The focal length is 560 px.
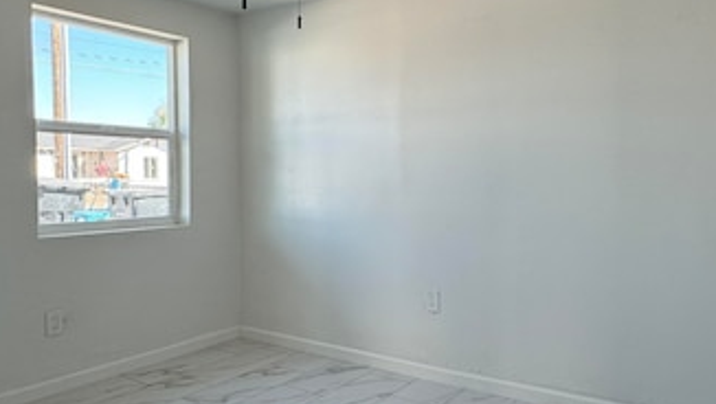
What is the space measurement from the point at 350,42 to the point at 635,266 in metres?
2.20

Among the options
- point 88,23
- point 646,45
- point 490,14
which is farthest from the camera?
point 88,23

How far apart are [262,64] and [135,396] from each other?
2.27 m

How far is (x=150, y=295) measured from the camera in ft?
12.8

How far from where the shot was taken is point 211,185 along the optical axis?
422cm

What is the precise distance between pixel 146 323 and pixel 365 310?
1.41m

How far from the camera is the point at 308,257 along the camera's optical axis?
3969mm

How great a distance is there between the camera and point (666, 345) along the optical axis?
2.51 m

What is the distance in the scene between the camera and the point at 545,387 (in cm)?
291

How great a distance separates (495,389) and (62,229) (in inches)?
104

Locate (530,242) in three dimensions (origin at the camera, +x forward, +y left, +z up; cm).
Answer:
(294, -95, -22)

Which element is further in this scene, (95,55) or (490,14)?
(95,55)

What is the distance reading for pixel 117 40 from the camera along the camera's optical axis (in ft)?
12.5

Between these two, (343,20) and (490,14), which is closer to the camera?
(490,14)

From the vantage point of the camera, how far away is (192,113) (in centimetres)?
407

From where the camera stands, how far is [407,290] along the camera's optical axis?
3.47m

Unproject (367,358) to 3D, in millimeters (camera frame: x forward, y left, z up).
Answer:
(3672, -96, -1008)

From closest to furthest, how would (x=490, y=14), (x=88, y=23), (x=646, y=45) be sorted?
(x=646, y=45)
(x=490, y=14)
(x=88, y=23)

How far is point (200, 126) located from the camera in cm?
413

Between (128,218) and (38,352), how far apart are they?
0.92 m

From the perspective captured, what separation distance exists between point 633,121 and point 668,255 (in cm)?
67

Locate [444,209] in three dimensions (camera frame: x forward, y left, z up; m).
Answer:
(3.28, -0.53, -0.05)

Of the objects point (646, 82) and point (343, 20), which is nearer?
point (646, 82)
